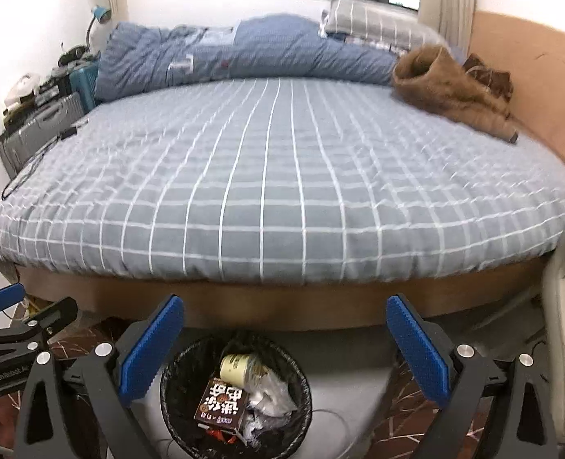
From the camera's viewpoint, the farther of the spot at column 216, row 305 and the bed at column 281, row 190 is the spot at column 216, row 305.
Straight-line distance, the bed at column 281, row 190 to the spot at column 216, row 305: 21.2 cm.
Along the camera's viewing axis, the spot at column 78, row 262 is 30.2 cm out.
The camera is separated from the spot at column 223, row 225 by 29.7 cm.
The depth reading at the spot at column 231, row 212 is 30.4 cm.
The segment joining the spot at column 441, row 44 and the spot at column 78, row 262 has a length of 150.1 cm.
